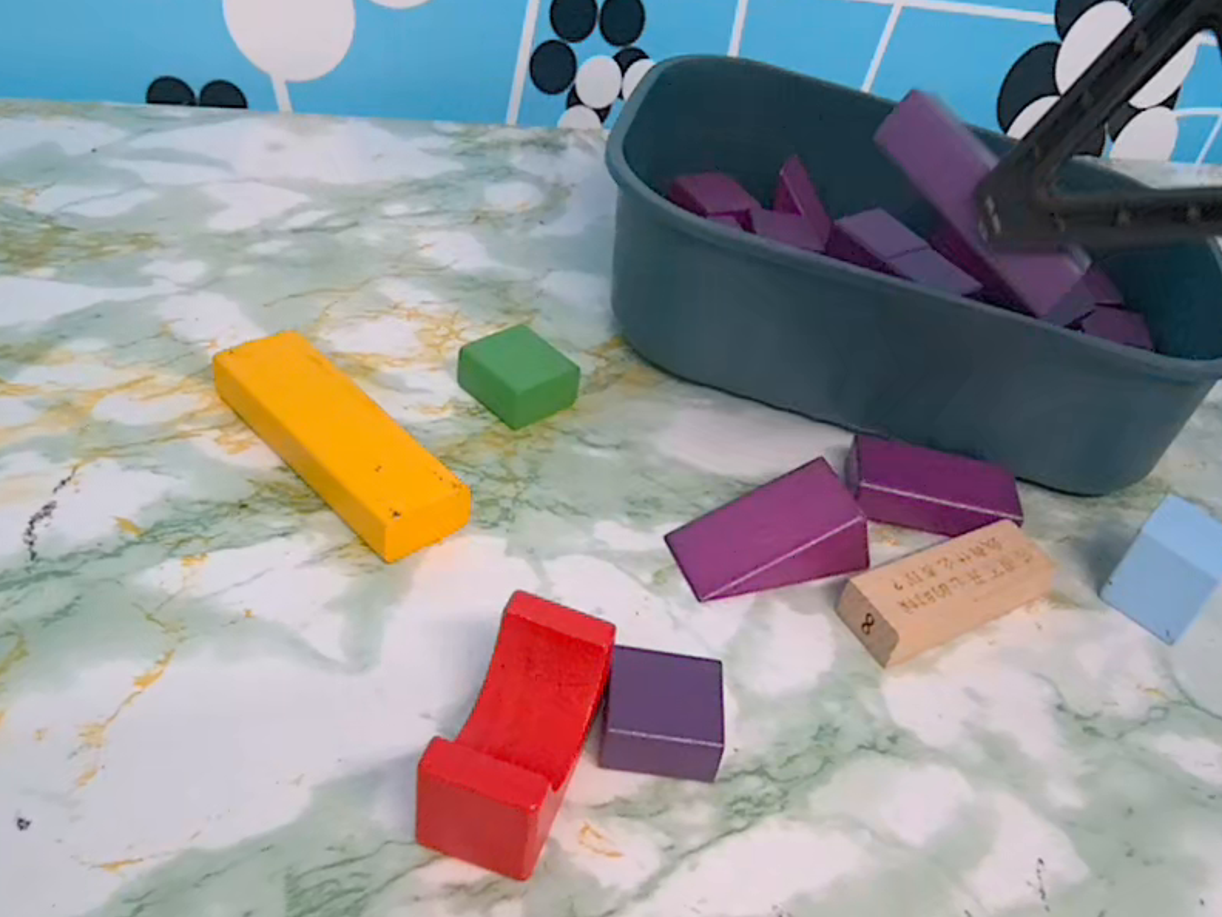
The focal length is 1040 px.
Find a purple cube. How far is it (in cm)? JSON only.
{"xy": [664, 715], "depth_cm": 26.5}
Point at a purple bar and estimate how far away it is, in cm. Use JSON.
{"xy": [935, 483], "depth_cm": 36.5}
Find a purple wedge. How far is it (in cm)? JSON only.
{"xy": [764, 528], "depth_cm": 32.8}
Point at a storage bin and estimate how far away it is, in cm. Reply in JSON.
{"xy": [880, 372], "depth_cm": 36.9}
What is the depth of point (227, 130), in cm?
45.4
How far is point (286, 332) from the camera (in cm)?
34.0
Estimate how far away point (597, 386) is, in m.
0.387
